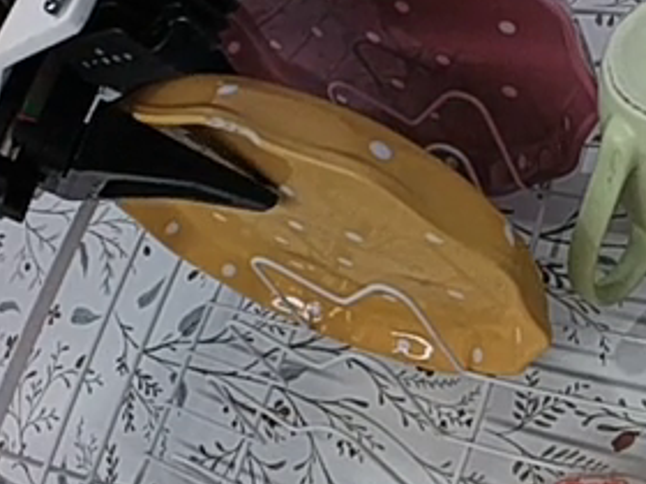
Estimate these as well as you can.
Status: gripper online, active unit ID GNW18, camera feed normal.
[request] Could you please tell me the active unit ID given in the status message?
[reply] The active unit ID is GNW18.
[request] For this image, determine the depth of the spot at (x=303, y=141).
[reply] Maybe 8.9 inches.
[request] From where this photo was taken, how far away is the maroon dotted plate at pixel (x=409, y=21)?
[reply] 12.3 inches, roughly.
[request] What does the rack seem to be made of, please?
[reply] White-coated wire, it seems
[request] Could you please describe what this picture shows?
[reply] A black gripper is at the edge of a yellow plate with white dots, which stands in a white wire rack near a maroon dotted plate and a light green mug, above a surface with a leafy print.
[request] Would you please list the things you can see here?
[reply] I can see a yellow dotted plate, a maroon dotted plate, a light green mug, a white wire rack, a leaf-patterned surface and a black gripper.
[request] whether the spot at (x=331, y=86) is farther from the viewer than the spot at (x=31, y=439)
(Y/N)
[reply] N.
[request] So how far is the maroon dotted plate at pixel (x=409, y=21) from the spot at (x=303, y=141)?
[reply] The distance is about 4.4 inches.
